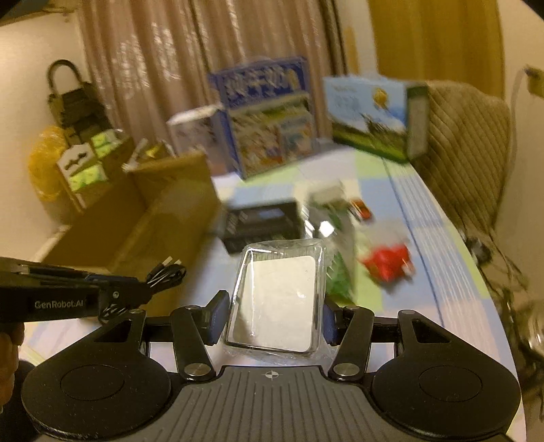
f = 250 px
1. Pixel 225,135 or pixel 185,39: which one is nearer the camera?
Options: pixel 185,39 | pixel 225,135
pixel 225,135
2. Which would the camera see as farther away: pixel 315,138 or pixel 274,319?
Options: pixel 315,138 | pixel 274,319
pixel 315,138
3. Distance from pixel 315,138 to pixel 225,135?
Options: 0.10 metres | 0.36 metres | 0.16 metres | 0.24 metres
0.24 metres
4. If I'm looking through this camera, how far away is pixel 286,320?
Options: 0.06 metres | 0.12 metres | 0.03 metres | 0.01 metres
0.12 metres
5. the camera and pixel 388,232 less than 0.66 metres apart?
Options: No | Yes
Yes
